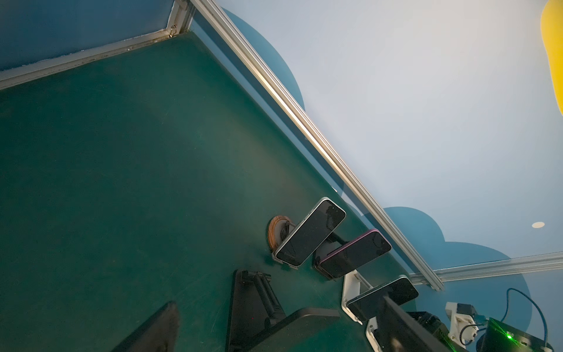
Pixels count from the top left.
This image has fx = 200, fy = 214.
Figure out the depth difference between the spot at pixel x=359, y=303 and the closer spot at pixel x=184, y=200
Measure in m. Looks like 0.136 metres.
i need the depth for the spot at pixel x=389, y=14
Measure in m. 0.365 metres.
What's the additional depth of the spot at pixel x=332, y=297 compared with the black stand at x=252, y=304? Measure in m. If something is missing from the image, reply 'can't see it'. 0.131 metres.
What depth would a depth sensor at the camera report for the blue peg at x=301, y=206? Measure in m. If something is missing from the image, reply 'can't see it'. can't see it
